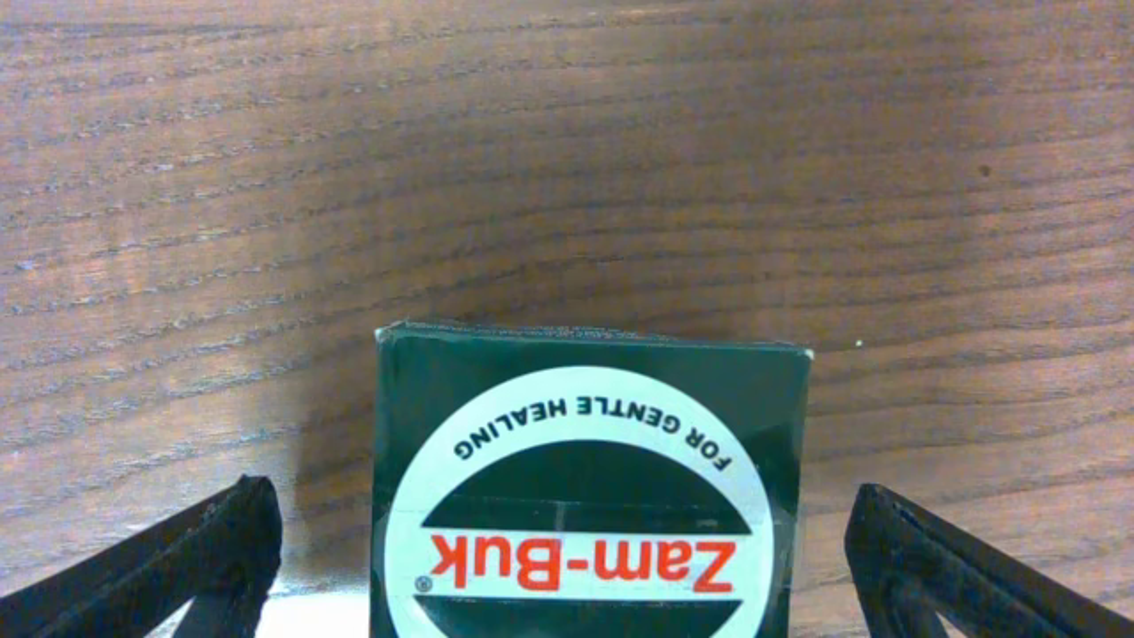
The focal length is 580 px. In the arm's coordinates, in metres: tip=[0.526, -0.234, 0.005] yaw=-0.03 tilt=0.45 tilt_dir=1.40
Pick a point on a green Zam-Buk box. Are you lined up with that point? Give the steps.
Green Zam-Buk box: pixel (589, 459)
Where the gripper would land: (560, 527)
Offset right in the picture ≈ 0.003 m
Offset up in the picture ≈ 0.015 m
Picture right, in the arm's axes = (cos(yaw), sin(yaw)) = (cos(-0.03), sin(-0.03)) = (1.000, -0.030)
Picture up, in the arm's axes = (-sin(yaw), cos(yaw)) = (0.030, 1.000)
Move = offset right * picture right + offset up * picture up = 0.003 * (1.000, -0.030) + 0.015 * (0.030, 1.000) = (0.003, 0.015) m
Goal = tip + move = (0.526, -0.234) + (0.003, 0.015) = (0.529, -0.219) m
Distance to move = sqrt(0.003^2 + 0.015^2) = 0.015 m
Lined up (within 0.02 m)? 0.015 < 0.02, so yes
